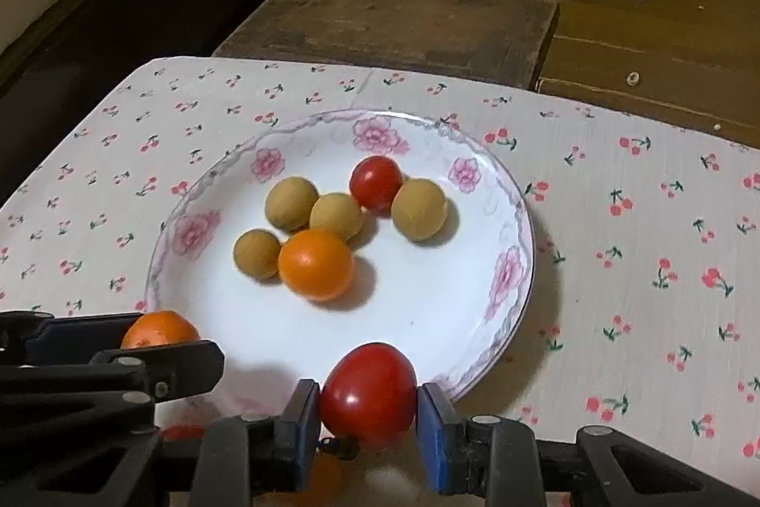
**At a constant speed, which of the small orange at pixel (315, 259) or the red tomato at pixel (369, 400) would the camera reach later if heading straight for it?**
The small orange

**If the camera's view of one object were obstructed by the other after lining them up, which would be doing the obstructing, the red tomato at pixel (369, 400) or the small orange at pixel (315, 259)?**
The red tomato

